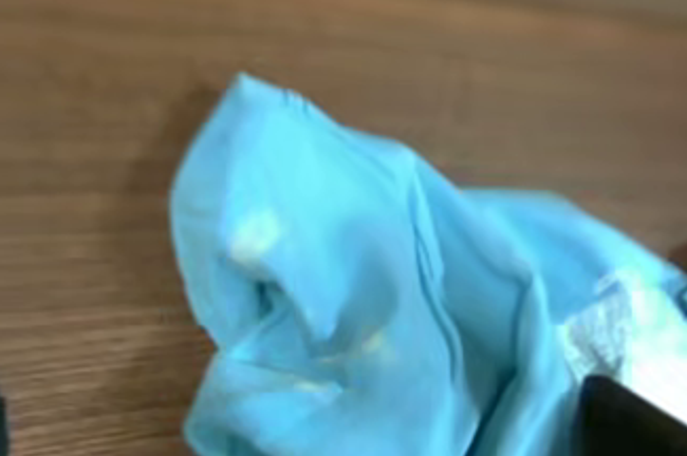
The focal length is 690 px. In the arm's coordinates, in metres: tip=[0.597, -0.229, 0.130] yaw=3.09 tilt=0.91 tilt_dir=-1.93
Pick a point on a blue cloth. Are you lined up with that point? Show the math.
Blue cloth: pixel (390, 288)
Where the gripper would land if lowered straight down: (127, 429)
Error right in the image ~ 0.080 m
Error up in the image ~ 0.047 m
Image right, in the arm's axes = (cos(yaw), sin(yaw)) = (cos(3.09), sin(3.09)) = (-0.999, 0.052)
Image up, in the arm's axes = (-sin(yaw), cos(yaw)) = (-0.052, -0.999)
Move = error right * image right + error up * image up = 0.080 * (-0.999, 0.052) + 0.047 * (-0.052, -0.999) = (-0.082, -0.043) m
New position = tip + move = (0.597, -0.229) + (-0.082, -0.043) = (0.515, -0.272) m
Distance to move = sqrt((-0.082)**2 + (-0.043)**2) = 0.093 m
Lined up (within 0.02 m)? 0.093 >= 0.02, so no
